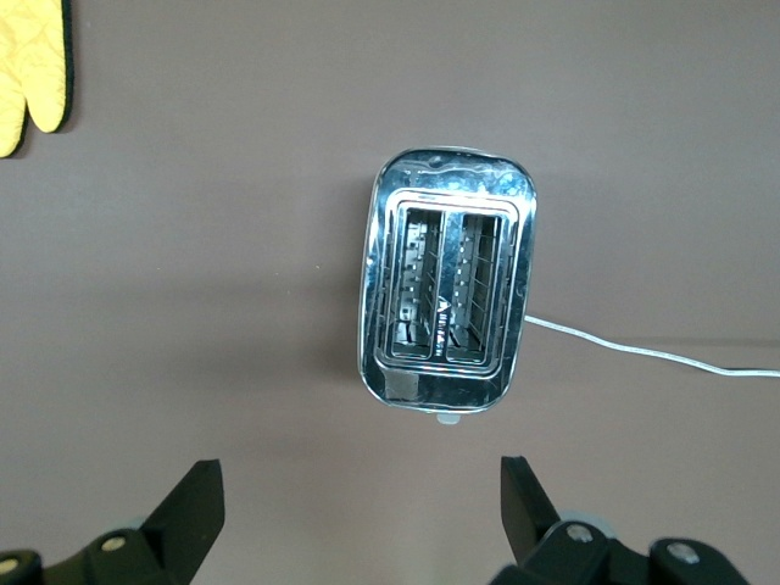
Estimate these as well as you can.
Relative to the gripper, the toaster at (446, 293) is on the right.
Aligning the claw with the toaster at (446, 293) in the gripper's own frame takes 6 cm right and 3 cm up.
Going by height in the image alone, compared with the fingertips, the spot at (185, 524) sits lower.
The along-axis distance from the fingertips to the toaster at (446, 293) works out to 28 cm.
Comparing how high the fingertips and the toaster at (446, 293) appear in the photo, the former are lower.
